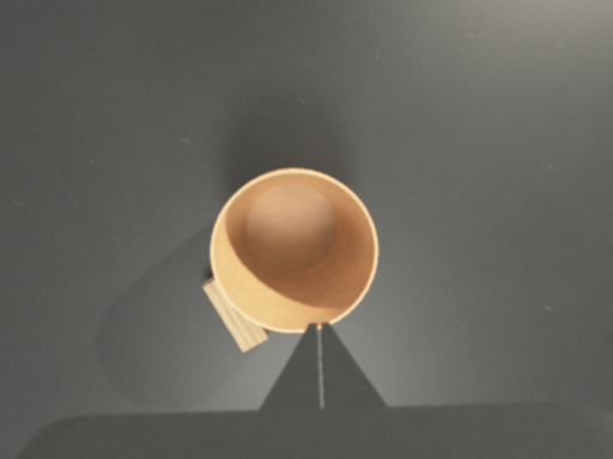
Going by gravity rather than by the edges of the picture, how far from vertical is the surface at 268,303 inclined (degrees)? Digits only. 6
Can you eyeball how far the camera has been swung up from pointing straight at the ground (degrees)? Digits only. 10
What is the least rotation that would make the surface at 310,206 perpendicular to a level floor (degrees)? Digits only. 90
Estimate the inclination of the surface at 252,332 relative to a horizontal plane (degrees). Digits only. 0
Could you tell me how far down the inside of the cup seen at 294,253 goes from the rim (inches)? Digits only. 2.8
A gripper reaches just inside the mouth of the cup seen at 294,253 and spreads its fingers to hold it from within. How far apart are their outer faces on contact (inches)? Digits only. 3.1
